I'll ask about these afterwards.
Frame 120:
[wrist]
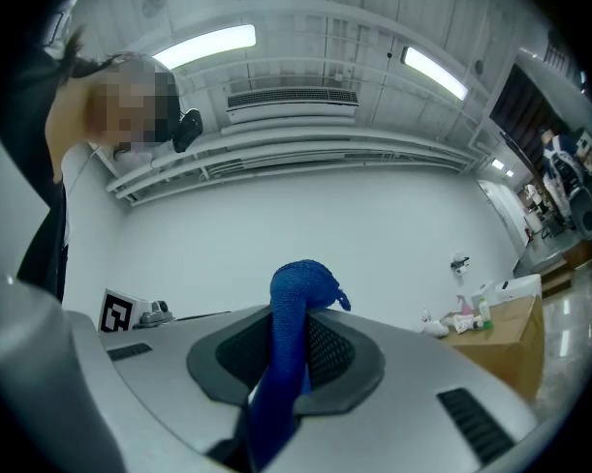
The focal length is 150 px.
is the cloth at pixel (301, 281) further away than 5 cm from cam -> Yes
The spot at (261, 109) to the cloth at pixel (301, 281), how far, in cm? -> 157.1 cm
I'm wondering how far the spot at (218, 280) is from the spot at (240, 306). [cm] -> 28.1 cm
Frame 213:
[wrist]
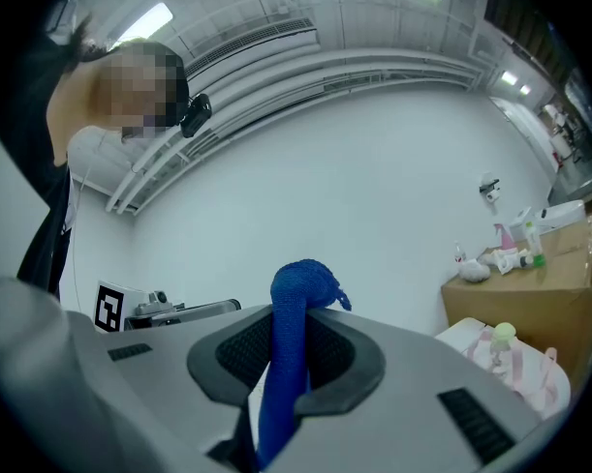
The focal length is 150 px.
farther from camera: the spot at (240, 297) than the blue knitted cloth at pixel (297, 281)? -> Yes
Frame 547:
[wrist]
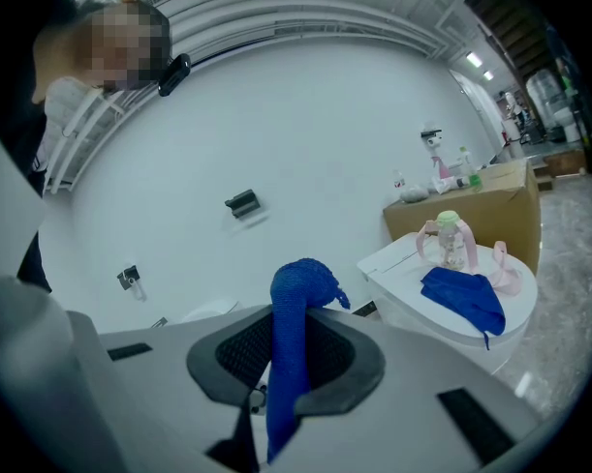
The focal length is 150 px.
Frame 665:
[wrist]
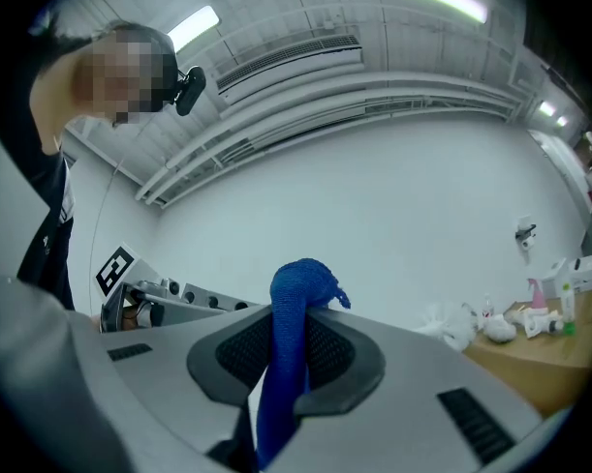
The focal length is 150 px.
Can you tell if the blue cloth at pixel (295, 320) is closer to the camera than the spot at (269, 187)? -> Yes
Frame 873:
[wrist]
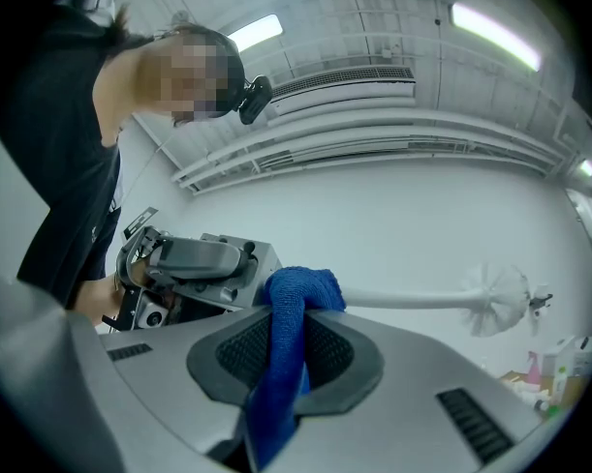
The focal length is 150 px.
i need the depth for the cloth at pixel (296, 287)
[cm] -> 9.8 cm
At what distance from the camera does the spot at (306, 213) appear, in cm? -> 123.8 cm
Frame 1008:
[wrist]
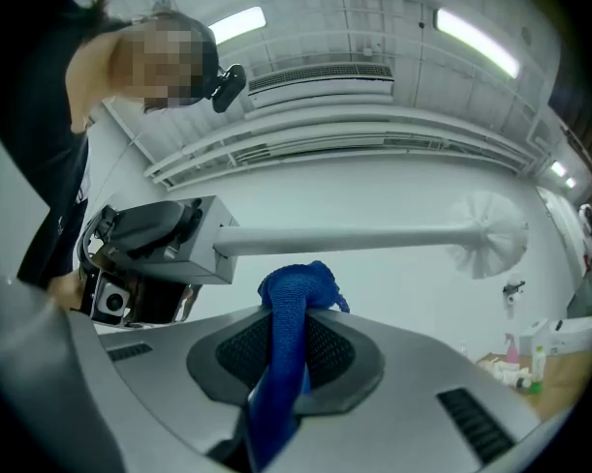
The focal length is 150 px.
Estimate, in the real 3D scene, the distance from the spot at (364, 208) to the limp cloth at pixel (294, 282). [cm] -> 114.1 cm
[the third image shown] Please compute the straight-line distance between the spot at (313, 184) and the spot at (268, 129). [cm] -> 49.4 cm
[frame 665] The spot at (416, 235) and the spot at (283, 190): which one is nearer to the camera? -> The spot at (416, 235)
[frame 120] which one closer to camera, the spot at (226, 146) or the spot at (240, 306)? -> The spot at (240, 306)
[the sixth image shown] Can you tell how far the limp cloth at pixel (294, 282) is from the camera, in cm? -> 10.1 cm
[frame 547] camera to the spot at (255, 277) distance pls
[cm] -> 87.9 cm
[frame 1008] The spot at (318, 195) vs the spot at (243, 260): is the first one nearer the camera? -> No
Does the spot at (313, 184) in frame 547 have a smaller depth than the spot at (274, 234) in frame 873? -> Yes
